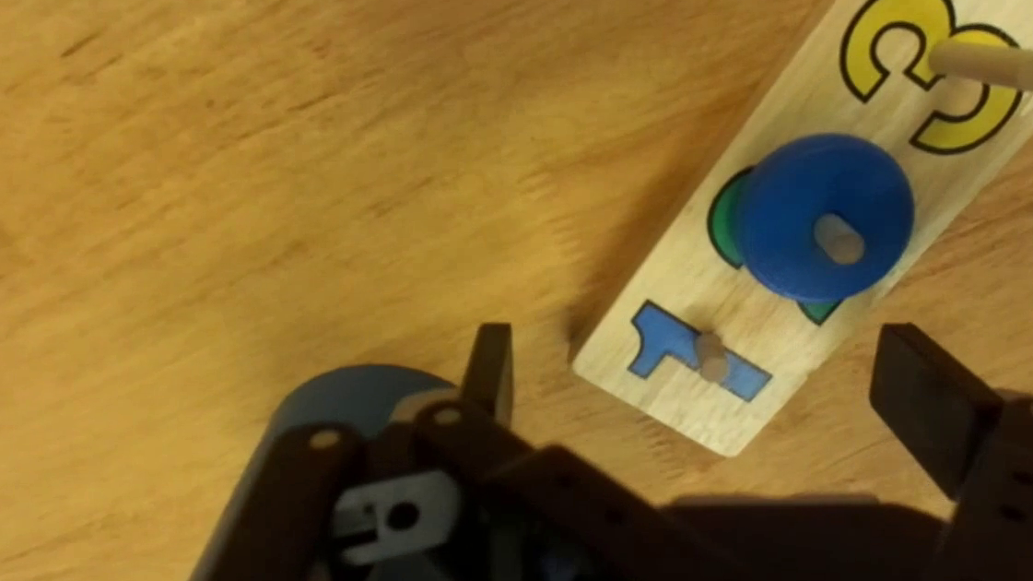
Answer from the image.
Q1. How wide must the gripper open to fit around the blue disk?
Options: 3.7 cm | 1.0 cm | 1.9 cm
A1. 3.7 cm

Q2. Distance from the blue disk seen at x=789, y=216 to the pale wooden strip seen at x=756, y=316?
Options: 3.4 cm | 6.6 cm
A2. 3.4 cm

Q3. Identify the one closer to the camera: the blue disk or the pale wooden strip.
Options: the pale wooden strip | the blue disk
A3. the blue disk

